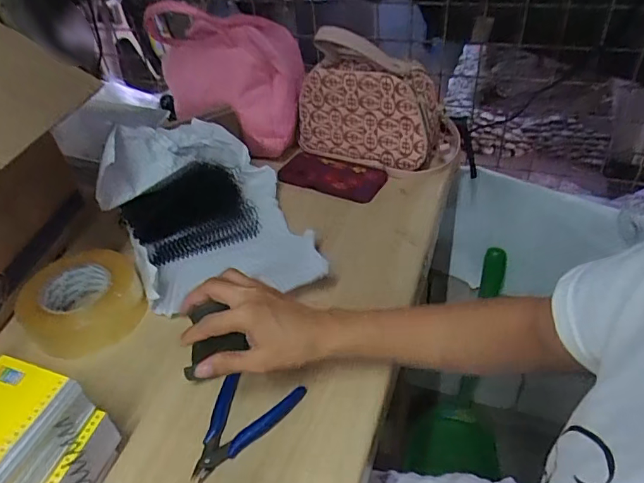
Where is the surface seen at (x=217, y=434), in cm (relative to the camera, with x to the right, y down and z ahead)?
(-9.8, 18.3, 44.5)

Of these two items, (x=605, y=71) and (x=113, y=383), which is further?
(x=605, y=71)

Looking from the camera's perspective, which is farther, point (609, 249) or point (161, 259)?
point (609, 249)

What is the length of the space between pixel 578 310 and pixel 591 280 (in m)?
0.022

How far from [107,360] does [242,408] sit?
7.02 inches

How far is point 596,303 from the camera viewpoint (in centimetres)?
29.5

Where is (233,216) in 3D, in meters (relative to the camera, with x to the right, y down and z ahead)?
(-0.134, -0.038, 0.706)

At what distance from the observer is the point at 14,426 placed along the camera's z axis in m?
0.353

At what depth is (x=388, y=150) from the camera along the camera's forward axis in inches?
30.25

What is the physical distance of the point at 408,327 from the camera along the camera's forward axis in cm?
44.3

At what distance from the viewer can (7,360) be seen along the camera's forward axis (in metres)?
0.401

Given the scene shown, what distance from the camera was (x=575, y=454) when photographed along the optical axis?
0.830ft

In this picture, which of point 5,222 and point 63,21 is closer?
point 5,222

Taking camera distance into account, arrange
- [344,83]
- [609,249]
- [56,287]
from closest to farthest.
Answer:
[56,287], [344,83], [609,249]

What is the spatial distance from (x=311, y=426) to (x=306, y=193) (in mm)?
396

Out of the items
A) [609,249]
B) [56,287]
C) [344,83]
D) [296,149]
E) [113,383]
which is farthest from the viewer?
[609,249]

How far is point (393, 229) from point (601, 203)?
499 millimetres

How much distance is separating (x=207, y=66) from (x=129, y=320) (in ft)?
1.344

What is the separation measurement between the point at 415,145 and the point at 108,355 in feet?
1.717

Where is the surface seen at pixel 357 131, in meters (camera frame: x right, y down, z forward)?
(0.059, -0.183, 0.777)

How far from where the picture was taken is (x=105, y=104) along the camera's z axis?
892mm

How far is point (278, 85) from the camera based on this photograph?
2.548ft

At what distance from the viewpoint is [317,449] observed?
16.39 inches
